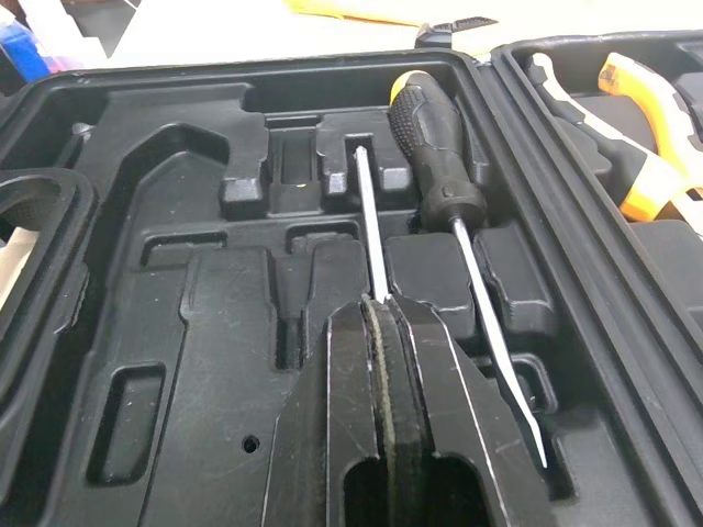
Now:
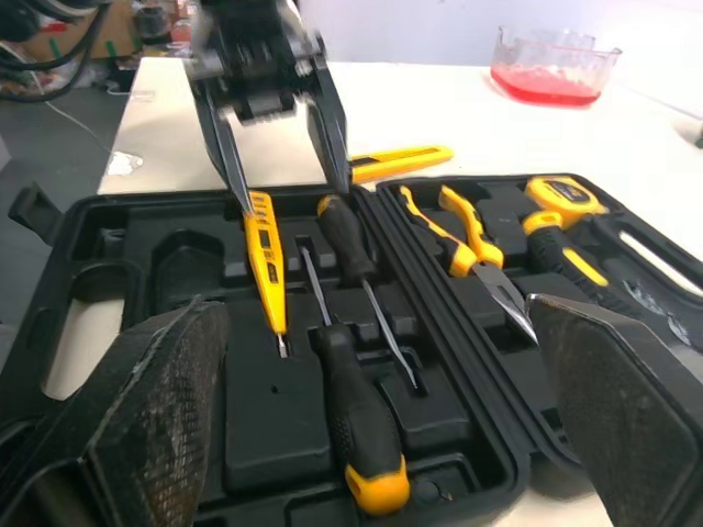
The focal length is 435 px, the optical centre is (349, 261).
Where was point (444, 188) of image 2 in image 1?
[612, 55]
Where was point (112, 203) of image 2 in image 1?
[83, 84]
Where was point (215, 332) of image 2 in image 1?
on the gripper
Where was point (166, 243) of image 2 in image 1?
[150, 144]
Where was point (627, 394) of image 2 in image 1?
on the gripper
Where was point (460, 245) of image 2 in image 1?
[649, 157]
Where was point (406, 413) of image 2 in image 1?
out of view
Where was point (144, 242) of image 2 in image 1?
[115, 142]
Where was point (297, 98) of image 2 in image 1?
out of view
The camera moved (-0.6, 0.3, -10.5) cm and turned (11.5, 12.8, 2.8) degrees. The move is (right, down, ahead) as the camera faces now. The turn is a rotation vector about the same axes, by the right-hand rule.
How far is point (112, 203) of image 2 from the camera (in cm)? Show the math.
Same point in image 1: (83, 84)
Lens distortion: small
With the camera's turn undone = (83, 84) rotated by (-11.5, -12.8, -2.8) degrees = (-59, 174)
Parallax in x = -59 - 112 = -171 px
Pixels from centre = -59 - 349 = -408 px
Depth = (focal length * move right - pixels from centre * move ahead) / parallax = (435 * (-0.6) - (-408) * (-10.5)) / (-171) = (-261 - 4284) / (-171) = -4545 / (-171) = 26.6 cm
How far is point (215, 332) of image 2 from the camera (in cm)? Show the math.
Same point in image 1: it moves with the camera, so can't triangulate
Depth by eye ~ 9.0 cm
